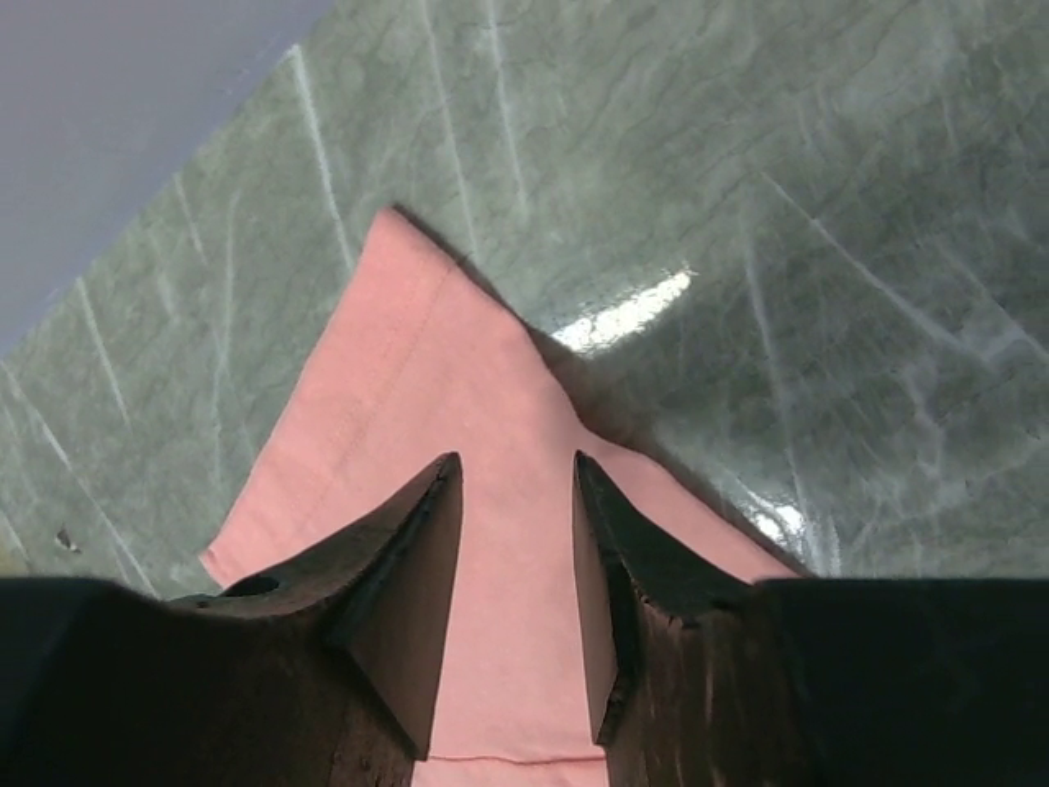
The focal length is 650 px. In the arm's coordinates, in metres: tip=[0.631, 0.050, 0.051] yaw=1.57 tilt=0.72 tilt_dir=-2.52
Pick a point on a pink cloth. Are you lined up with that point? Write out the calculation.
Pink cloth: pixel (420, 369)
Where the gripper would land if it went straight down: (568, 430)
Offset right in the picture ≈ -0.048 m
Offset up in the picture ≈ 0.011 m
Picture right, in the arm's axes = (cos(yaw), sin(yaw)) = (cos(1.57), sin(1.57)) = (0.001, 1.000)
Picture up, in the arm's axes = (-sin(yaw), cos(yaw)) = (-1.000, 0.001)
Move = offset right · picture right + offset up · picture up = -0.048 · (0.001, 1.000) + 0.011 · (-1.000, 0.001) = (-0.011, -0.048) m
Target = tip + move = (0.631, 0.050) + (-0.011, -0.048) = (0.620, 0.002) m
Length of the move = √((-0.011)² + (-0.048)²) = 0.049 m
Lined up (within 0.02 m)? 0.049 ≥ 0.02, so no
